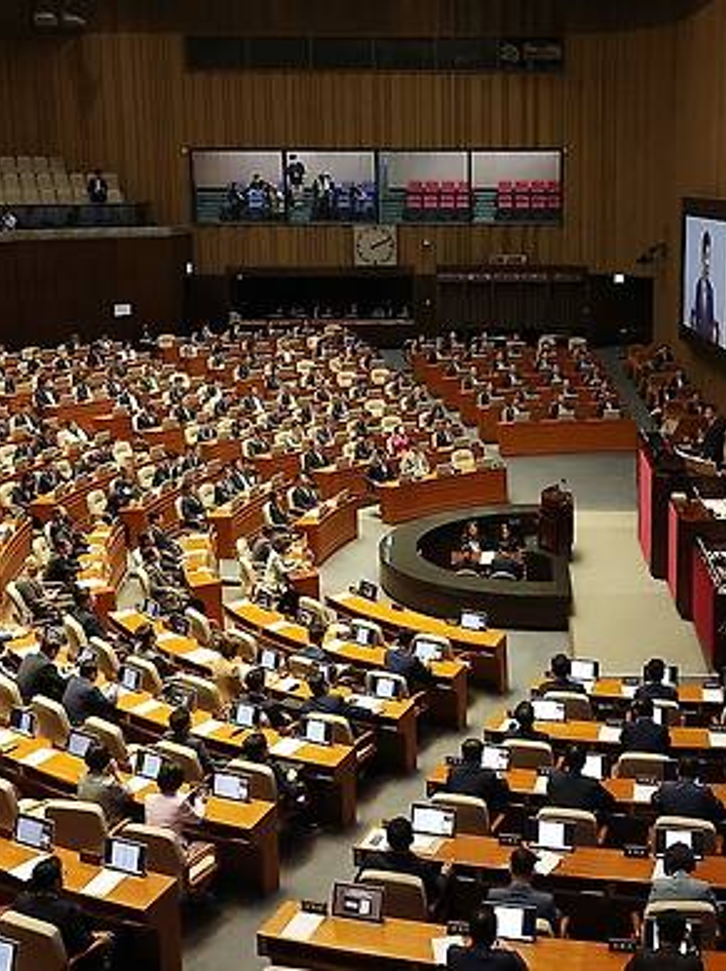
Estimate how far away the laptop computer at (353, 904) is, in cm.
796.9
